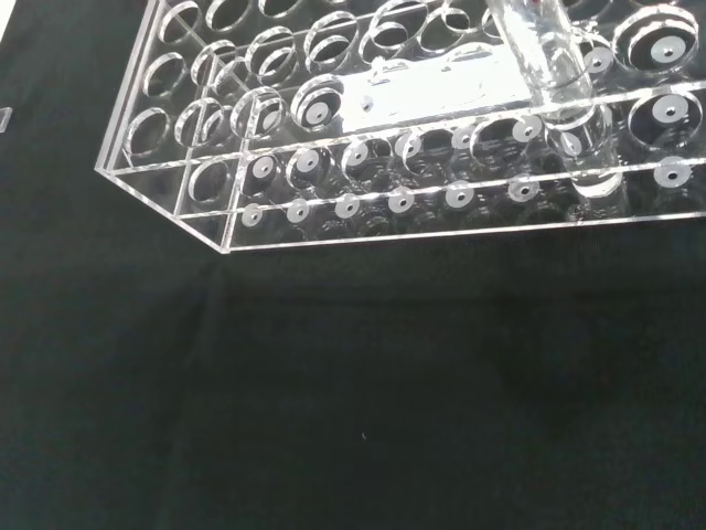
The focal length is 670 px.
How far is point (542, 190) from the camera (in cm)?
23.9
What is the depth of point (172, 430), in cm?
27.4
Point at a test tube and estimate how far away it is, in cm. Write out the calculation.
Position in the image: (558, 94)
Edge pixels: (517, 58), (573, 32)
Span in the image = sqrt((573 - 517)^2 + (58 - 32)^2) = 62 px
Actual span ≈ 1.5 cm
Depth = focal length * actual span / span in the image = 670 * 1.5 / 62 = 16.2 cm
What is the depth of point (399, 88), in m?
0.218
